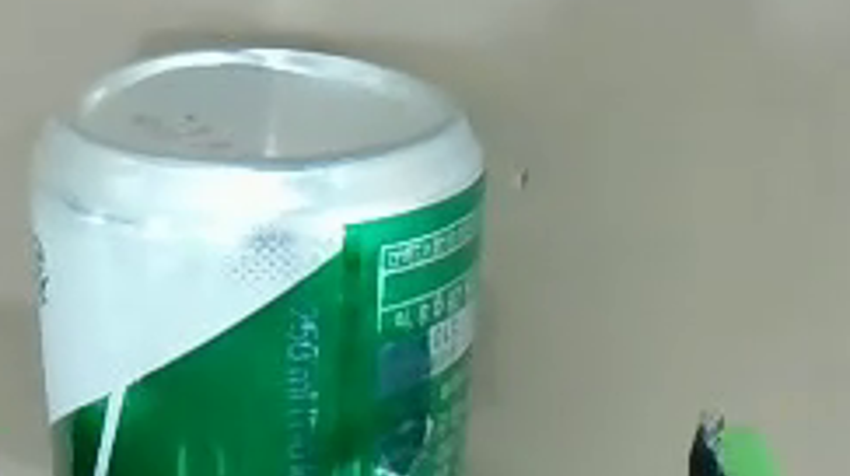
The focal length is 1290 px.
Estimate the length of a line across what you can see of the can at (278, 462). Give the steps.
Physical size ≈ 5.1 cm
Edge pixels: (56, 474), (461, 454)
Apparent size = sqrt((461 - 56)^2 + (474 - 454)^2) = 405 px
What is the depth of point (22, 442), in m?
0.203
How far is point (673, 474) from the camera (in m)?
0.185
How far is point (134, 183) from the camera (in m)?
0.139
